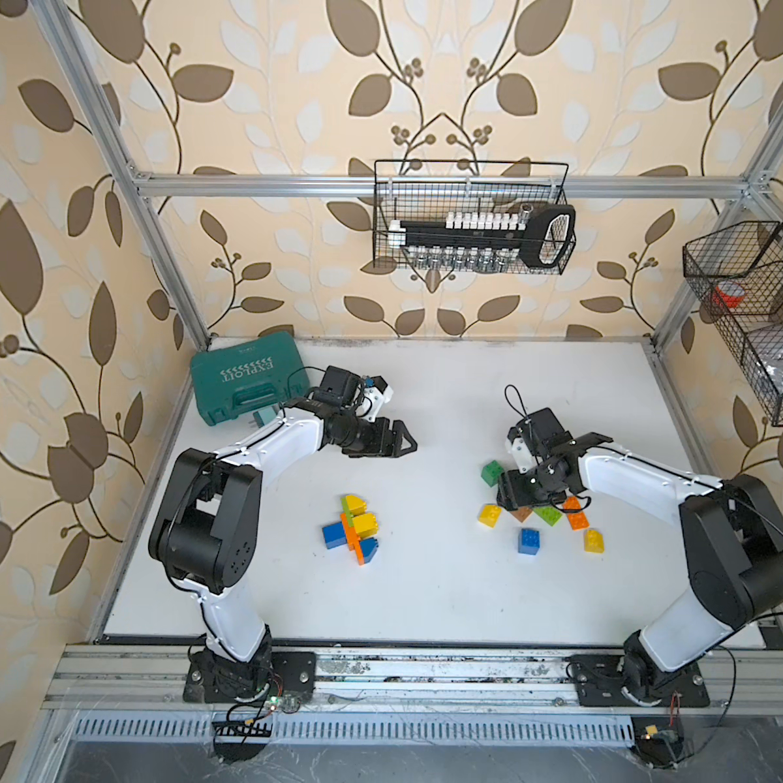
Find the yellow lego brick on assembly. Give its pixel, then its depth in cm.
(366, 524), 89.6 cm
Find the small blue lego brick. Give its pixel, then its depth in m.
(335, 535), 0.884 m
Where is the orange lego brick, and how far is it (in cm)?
(354, 540), 87.2 cm
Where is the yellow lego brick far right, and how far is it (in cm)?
(594, 540), 87.8 cm
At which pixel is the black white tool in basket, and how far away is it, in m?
(470, 239), 0.861 m
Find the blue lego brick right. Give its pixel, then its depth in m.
(528, 539), 0.864 m
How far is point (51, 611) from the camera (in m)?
0.75
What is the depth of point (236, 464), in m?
0.52
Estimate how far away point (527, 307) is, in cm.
118.5
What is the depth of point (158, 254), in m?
1.03
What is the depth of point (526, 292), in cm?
116.2
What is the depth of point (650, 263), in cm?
108.8
